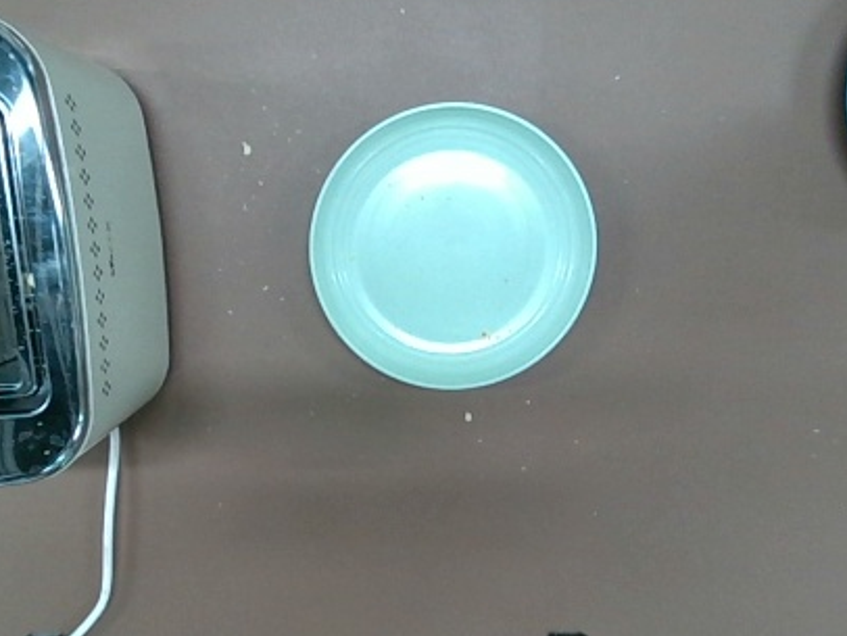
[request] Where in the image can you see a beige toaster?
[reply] (115, 232)
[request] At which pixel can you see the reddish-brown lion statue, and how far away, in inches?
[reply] This photo doesn't show any reddish-brown lion statue.
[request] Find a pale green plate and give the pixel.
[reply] (453, 245)
